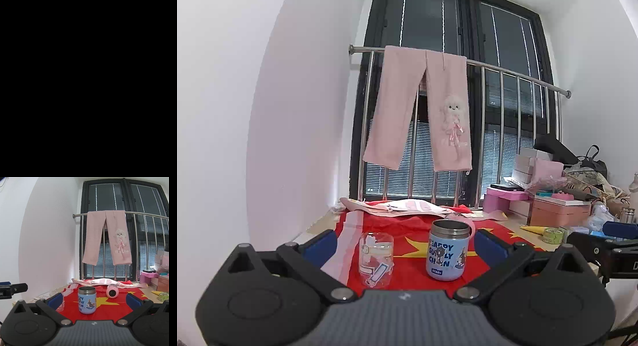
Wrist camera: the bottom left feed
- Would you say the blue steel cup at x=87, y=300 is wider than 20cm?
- no
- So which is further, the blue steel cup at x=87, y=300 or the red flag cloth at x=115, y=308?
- the red flag cloth
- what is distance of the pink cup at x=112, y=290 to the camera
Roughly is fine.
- 59cm
